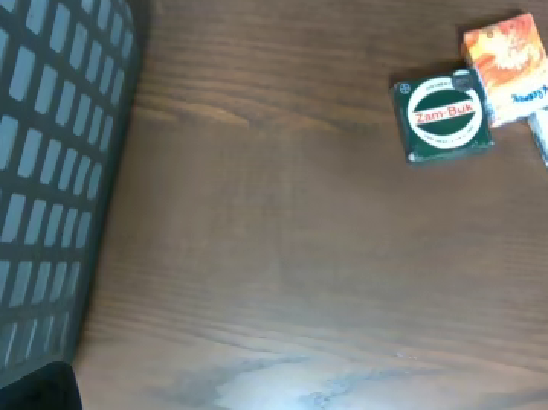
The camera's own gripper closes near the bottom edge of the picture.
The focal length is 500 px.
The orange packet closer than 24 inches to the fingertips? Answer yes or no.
Yes
